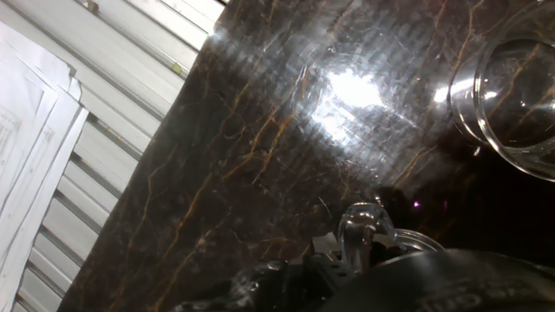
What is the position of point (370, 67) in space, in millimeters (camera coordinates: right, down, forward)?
(67, -70, 302)

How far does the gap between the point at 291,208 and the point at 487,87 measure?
0.173m

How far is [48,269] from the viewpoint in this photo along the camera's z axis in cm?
41.6

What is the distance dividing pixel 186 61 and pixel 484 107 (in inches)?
9.57

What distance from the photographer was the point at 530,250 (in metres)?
0.285

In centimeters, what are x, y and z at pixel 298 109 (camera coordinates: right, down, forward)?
(1.3, -4.0, 32.0)

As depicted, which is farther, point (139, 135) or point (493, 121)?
point (139, 135)

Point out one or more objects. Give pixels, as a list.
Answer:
- clear cup [518,87]

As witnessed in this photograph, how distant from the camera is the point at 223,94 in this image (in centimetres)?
33.6

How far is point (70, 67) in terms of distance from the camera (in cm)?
37.9

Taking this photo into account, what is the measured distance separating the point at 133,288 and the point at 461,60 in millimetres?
352

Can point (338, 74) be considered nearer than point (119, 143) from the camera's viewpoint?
Yes

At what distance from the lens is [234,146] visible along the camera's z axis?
339mm

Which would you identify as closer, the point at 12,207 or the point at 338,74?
the point at 338,74

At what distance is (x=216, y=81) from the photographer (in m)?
0.337

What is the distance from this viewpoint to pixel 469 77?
0.915 ft

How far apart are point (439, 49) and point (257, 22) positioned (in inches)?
5.63

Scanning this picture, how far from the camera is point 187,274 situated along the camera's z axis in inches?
14.41
